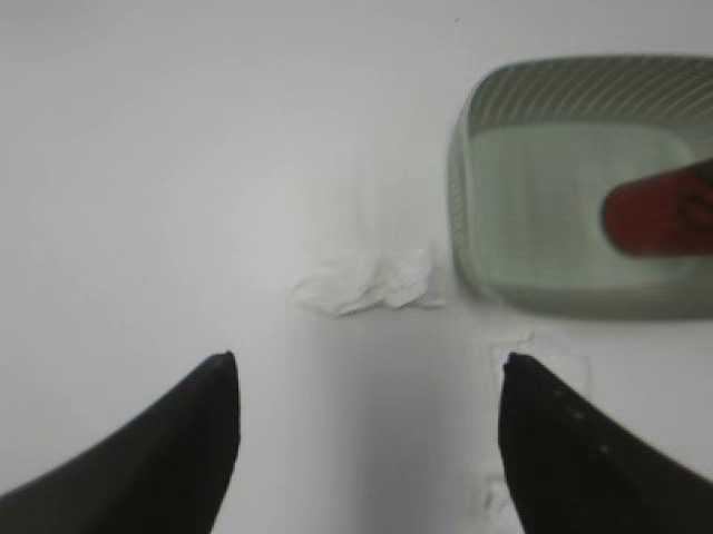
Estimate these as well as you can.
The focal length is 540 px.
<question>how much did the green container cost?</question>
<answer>Can't tell its price from a photo.</answer>
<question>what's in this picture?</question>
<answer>A blurry view of a pale surface with a green ribbed container holding a red object, some crumpled whitish clear material beside it, and two dark gripper fingers at the bottom.</answer>
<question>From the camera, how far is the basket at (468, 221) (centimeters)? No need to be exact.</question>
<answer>39</answer>
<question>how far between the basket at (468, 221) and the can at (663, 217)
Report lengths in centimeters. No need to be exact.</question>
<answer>12</answer>
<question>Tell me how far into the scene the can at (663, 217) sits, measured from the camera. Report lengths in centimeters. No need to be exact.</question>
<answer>34</answer>
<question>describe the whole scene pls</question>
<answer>The camera looks at a plain whitish surface, with a pale green ribbed-sided container at the right holding a dark red, rounded object that's cut off by the frame edge. Left of the container is a crumpled white or translucent piece of something, with more faint clear-looking bits below the container. Two dark gripper fingers come in from the bottom corners, and the image is fairly blurry.</answer>
